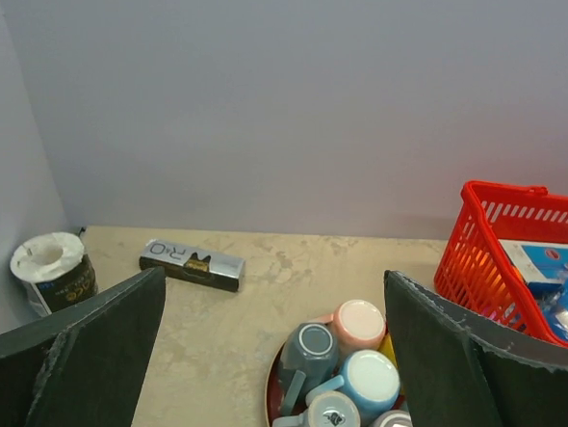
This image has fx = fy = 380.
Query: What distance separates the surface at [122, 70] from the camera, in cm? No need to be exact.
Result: 57
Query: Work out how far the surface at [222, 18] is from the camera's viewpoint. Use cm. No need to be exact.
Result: 54
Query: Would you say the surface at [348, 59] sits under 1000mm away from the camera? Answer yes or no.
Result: yes
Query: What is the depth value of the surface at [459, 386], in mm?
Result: 81
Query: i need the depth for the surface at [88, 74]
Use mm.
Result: 575
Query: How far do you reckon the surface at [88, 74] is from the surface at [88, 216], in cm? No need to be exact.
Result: 30
